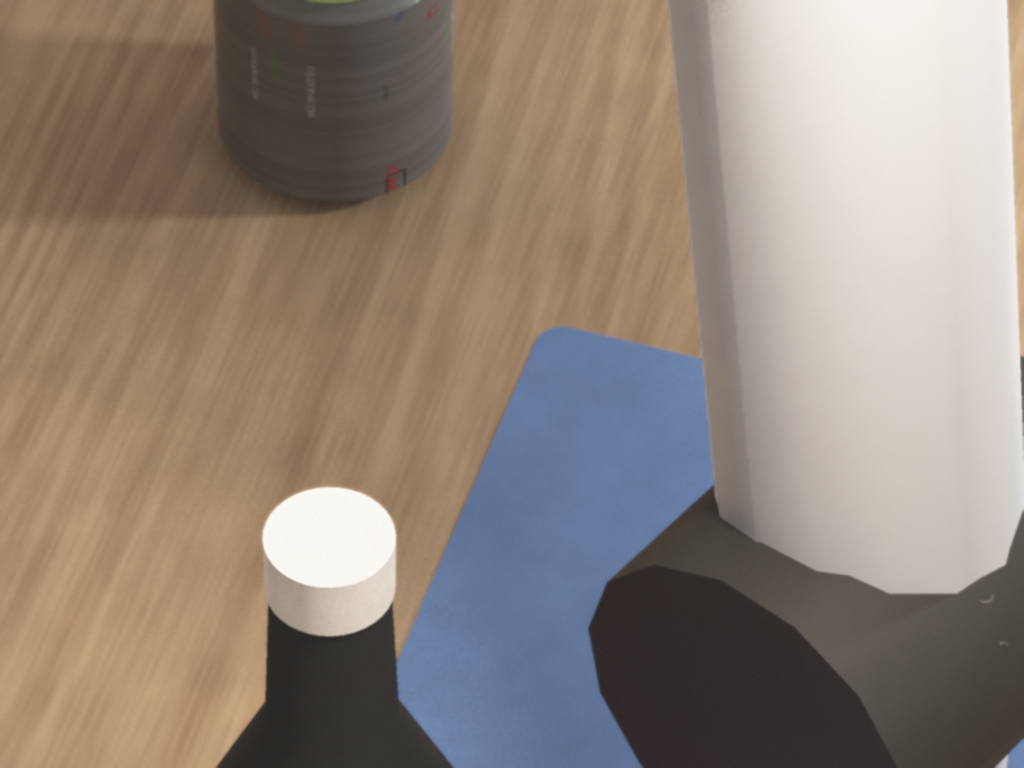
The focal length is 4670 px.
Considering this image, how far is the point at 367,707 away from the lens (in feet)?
3.553

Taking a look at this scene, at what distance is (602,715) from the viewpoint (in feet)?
4.628

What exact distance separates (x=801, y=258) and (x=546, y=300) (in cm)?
47.0

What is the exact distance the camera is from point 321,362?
4.951ft

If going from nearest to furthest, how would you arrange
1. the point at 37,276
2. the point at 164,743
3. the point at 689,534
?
the point at 689,534 < the point at 164,743 < the point at 37,276

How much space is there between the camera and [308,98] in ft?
4.979

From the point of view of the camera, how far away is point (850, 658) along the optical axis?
111.8 cm

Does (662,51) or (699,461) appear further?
(662,51)

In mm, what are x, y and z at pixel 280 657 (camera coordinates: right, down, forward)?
(-53, 63, 1075)

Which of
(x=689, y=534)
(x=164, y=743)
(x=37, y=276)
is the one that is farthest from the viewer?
(x=37, y=276)

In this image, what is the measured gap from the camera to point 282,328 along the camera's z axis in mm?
1519

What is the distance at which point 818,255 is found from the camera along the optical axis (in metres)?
1.061

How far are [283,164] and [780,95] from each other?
20.82 inches

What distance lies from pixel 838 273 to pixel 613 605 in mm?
137

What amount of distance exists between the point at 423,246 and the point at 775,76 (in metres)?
0.525

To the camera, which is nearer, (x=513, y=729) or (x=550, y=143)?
(x=513, y=729)

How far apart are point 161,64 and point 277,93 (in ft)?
0.312

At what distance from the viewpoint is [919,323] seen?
1077 millimetres

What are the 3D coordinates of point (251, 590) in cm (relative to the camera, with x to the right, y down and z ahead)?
(-8.1, 6.4, 144.3)

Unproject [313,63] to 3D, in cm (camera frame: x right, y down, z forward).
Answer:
(-6.4, -10.3, 150.6)

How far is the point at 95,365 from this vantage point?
1.506 meters
